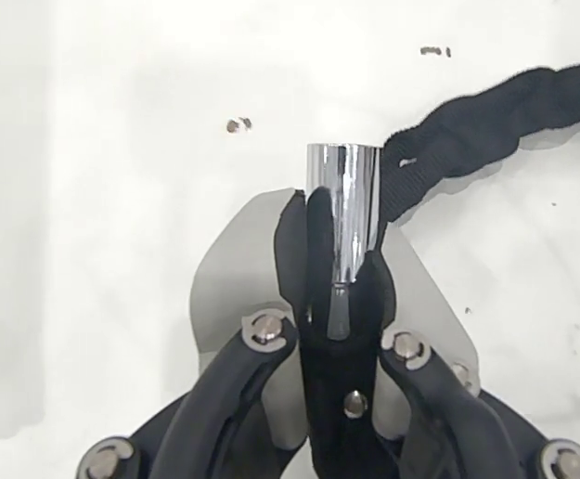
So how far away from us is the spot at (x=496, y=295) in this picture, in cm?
It's about 13.7cm away.
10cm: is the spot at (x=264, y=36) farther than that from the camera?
yep
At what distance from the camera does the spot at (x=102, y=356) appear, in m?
The spot at (x=102, y=356) sits about 0.152m away.
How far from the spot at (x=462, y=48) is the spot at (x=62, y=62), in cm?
I'd say 16.1cm.
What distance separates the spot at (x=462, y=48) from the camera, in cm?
I'd say 16.4cm.
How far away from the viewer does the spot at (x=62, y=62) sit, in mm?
Somewhere near 188mm.
